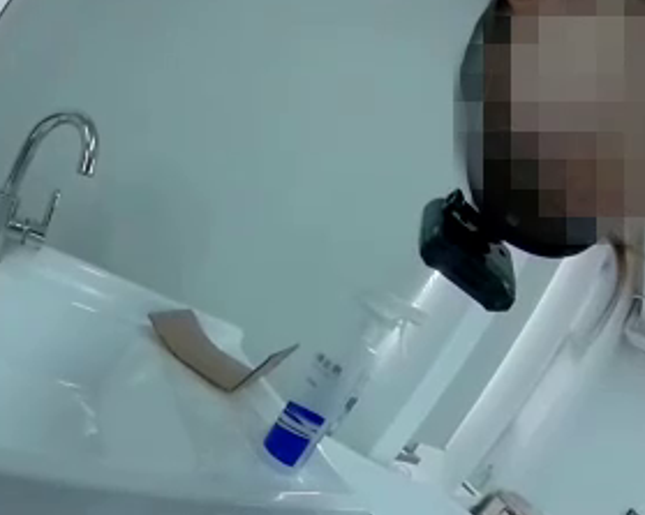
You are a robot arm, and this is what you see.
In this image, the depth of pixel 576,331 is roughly 2.6 meters.
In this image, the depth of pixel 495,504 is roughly 2.1 meters.
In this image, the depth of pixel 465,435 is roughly 2.0 meters.
